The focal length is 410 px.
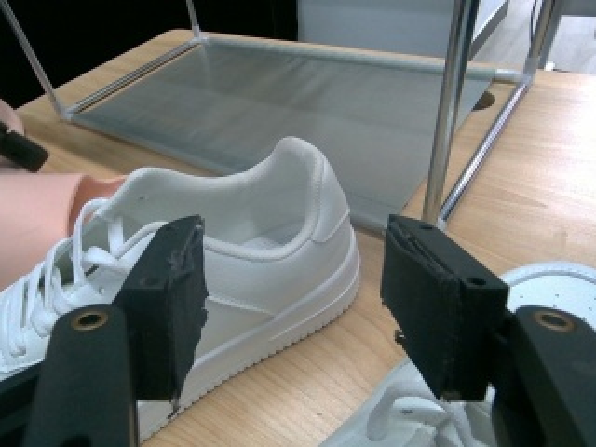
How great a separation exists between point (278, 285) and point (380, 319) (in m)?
0.08

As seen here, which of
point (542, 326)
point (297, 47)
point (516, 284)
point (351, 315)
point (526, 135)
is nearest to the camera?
point (542, 326)

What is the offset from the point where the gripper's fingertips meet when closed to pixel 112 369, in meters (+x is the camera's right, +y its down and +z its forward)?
(-0.024, 0.014, -0.059)

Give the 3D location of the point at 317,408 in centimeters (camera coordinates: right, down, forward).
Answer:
(1.0, 9.9, 21.7)

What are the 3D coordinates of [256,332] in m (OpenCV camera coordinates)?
(-0.023, 0.058, 0.215)

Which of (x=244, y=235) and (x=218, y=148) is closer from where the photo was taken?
(x=244, y=235)

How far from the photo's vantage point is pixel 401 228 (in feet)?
0.31

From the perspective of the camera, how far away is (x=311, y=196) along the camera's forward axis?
0.687ft

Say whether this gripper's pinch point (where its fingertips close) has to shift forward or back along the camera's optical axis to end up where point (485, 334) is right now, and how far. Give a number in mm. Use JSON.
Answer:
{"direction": "back", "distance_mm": 39}

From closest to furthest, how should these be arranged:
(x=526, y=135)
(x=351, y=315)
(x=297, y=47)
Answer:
(x=351, y=315)
(x=526, y=135)
(x=297, y=47)

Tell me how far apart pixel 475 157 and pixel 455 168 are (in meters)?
0.02

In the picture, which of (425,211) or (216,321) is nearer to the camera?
(216,321)

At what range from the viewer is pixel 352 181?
345mm

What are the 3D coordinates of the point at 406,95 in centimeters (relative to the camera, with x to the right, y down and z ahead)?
(11.2, -13.3, 43.4)

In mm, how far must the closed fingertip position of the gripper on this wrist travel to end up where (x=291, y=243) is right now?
90

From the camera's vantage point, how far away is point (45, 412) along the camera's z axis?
0.152 feet

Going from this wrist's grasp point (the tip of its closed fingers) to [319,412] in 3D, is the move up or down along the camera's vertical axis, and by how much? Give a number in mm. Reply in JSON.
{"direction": "down", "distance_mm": 93}

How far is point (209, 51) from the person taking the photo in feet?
1.97

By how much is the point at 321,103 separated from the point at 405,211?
187 mm

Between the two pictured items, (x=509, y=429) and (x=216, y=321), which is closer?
(x=509, y=429)

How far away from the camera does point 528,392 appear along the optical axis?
63mm

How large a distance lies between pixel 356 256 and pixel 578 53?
2.06 metres

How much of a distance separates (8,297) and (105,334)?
187 millimetres

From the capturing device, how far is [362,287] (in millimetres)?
270

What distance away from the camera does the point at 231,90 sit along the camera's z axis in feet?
1.63

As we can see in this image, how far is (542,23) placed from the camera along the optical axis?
0.40m

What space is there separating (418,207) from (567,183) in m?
0.11
